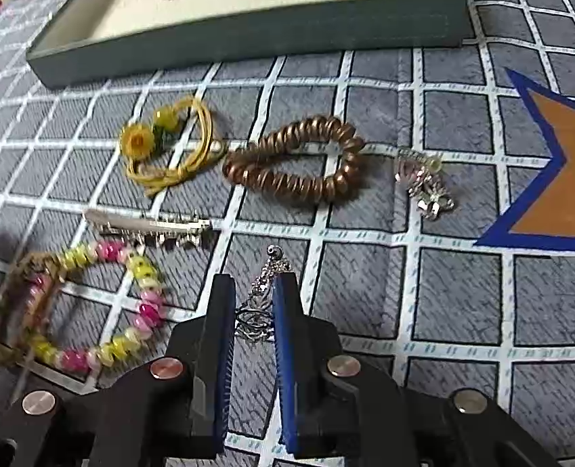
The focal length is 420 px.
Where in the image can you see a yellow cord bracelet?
(169, 143)

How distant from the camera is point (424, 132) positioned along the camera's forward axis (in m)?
0.18

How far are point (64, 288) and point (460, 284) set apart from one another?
0.572 feet

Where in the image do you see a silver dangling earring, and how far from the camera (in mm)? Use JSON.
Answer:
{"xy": [261, 297], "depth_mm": 145}

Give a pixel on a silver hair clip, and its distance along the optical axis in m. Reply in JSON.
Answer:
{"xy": [153, 229], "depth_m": 0.180}

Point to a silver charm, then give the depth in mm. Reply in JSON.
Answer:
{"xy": [424, 182], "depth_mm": 167}

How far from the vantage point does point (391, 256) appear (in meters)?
0.16

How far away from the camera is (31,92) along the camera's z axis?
0.874ft

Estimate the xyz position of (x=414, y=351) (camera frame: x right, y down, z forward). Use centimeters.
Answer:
(4.5, 4.2, 13.9)

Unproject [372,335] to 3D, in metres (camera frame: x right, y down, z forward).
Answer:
(0.031, 0.037, 0.146)

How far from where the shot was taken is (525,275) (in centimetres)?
14.3

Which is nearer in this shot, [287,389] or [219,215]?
[287,389]

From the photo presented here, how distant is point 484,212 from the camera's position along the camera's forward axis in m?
0.16

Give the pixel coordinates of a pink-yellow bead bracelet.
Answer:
(105, 302)

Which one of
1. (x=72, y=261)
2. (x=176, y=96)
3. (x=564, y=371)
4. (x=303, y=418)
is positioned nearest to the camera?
(x=303, y=418)

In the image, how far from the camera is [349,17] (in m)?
0.20

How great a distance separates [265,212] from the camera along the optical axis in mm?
179

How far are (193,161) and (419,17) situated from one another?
139mm

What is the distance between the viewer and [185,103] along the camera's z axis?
20.8cm

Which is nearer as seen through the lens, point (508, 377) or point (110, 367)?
point (508, 377)

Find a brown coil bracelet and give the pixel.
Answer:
[296,162]

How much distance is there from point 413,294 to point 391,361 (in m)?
0.03

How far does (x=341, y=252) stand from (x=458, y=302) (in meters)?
0.05
